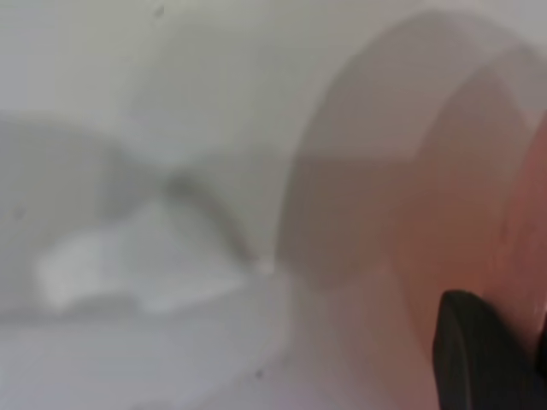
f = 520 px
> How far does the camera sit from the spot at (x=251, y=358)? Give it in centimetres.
15 cm
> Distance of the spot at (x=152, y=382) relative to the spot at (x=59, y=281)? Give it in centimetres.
3 cm
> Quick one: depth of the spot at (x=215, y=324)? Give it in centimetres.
14 cm
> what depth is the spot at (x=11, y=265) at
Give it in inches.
5 in
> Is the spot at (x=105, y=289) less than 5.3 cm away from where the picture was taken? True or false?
false
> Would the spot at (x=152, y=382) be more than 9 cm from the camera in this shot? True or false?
true
